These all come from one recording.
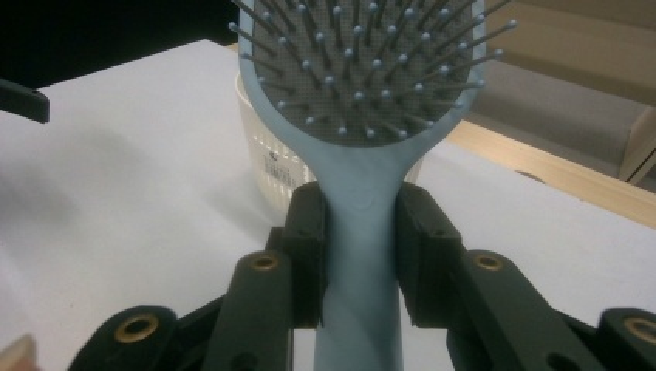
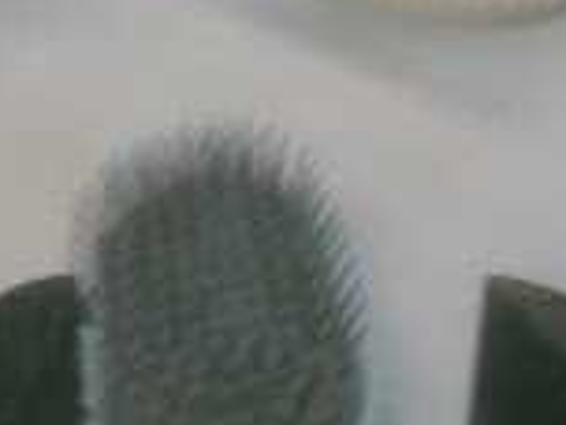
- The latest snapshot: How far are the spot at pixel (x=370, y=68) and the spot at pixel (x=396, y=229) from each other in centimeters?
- It comes to 8.0 cm.
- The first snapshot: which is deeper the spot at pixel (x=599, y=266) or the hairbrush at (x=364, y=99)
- I think the spot at pixel (x=599, y=266).
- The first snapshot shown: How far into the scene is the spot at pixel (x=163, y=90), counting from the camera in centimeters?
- 45.4 cm from the camera.
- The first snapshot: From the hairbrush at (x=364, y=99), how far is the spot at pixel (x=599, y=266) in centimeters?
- Straight line: 29.1 cm.
